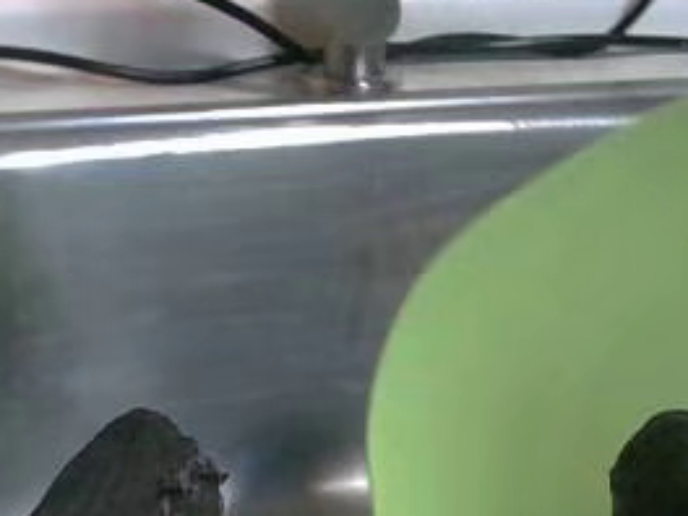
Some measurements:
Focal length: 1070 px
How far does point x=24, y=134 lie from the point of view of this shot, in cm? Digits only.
41.3
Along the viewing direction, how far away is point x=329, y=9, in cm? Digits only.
44.1
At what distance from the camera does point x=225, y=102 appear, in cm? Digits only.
44.9
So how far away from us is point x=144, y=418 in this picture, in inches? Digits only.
3.7
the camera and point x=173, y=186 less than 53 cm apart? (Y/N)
Y
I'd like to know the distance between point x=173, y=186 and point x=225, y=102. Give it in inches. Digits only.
1.9
